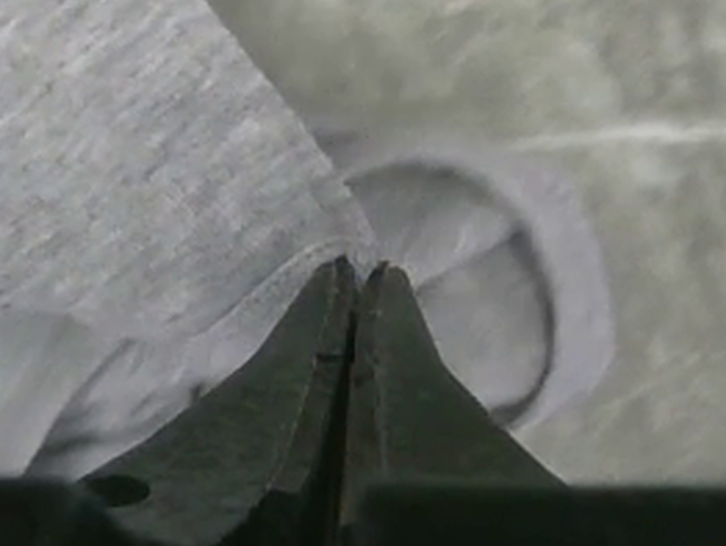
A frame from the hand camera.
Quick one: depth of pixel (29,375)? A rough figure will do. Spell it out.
twenty-one centimetres
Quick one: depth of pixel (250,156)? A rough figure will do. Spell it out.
twenty centimetres
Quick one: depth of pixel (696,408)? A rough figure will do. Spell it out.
twenty-eight centimetres
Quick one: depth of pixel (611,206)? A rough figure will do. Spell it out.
twenty-five centimetres
